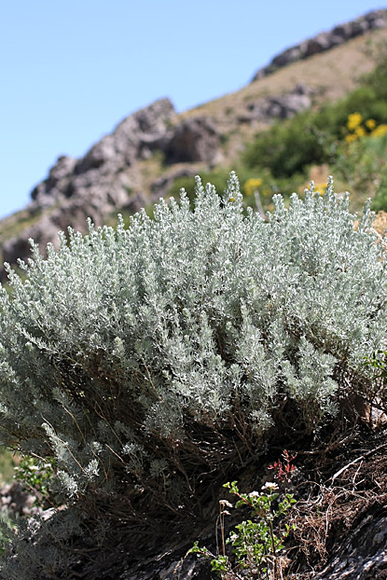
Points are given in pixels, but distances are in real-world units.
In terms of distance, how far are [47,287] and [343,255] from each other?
1464 millimetres

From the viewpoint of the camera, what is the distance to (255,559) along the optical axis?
2490 millimetres

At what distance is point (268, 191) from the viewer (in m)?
8.67

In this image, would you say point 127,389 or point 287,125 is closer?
point 127,389

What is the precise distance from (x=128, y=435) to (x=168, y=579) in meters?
0.64

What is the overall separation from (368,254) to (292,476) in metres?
1.11

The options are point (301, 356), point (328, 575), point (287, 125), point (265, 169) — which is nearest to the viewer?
point (328, 575)

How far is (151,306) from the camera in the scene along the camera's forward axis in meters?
2.83

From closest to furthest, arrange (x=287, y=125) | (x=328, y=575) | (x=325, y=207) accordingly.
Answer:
(x=328, y=575)
(x=325, y=207)
(x=287, y=125)

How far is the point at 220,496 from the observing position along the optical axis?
297 centimetres

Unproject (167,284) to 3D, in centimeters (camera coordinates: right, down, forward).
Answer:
(-12, -2, 295)

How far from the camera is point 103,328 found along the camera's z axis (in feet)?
9.34

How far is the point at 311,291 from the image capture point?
9.10 ft

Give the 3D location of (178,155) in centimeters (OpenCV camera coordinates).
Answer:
(-138, -1246, 5813)

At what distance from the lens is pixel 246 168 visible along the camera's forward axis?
837 inches

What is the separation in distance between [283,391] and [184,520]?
0.82 m

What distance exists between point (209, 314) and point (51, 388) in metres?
0.88

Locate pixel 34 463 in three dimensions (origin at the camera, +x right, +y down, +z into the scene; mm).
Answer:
(-1030, 1130, 4055)

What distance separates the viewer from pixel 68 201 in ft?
188

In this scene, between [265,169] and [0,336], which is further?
[265,169]

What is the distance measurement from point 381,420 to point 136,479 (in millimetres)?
1251

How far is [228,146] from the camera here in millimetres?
56005

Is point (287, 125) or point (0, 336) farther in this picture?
point (287, 125)
